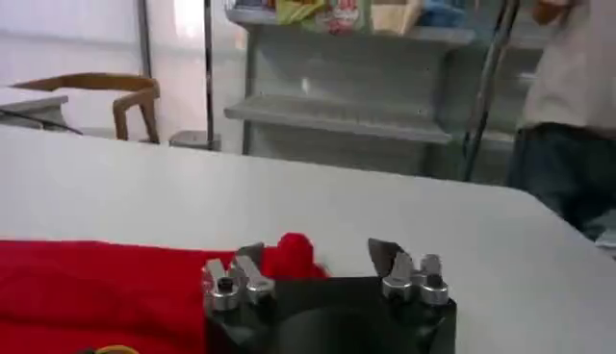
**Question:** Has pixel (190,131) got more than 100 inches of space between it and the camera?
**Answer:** nope

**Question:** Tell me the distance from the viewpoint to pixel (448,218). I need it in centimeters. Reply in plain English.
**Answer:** Relative to the camera, pixel (448,218) sits at a depth of 43.5 centimeters.

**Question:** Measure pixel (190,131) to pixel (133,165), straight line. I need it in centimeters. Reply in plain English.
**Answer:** Pixel (190,131) and pixel (133,165) sit about 138.0 centimeters from each other.

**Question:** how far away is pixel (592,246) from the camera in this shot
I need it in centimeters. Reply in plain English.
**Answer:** From where the picture was taken, pixel (592,246) is about 39.5 centimeters away.

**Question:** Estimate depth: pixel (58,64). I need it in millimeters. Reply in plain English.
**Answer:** The camera is separated from pixel (58,64) by 1948 millimeters.

